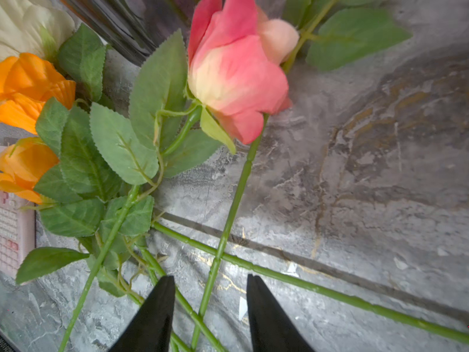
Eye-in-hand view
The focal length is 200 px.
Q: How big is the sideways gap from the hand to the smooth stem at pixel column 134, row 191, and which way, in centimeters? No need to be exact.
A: left: 6 cm
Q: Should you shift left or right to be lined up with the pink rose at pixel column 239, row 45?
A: right
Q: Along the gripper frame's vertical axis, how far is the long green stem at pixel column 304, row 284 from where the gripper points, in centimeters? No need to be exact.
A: down: 4 cm
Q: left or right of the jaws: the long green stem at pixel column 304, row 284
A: right
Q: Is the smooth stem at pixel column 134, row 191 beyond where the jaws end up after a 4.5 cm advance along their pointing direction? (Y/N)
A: Y
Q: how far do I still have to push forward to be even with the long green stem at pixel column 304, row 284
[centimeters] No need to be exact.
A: 3 cm
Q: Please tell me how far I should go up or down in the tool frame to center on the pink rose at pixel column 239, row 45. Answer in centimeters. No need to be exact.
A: up: 10 cm
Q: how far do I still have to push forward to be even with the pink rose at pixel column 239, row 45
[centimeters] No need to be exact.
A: 4 cm
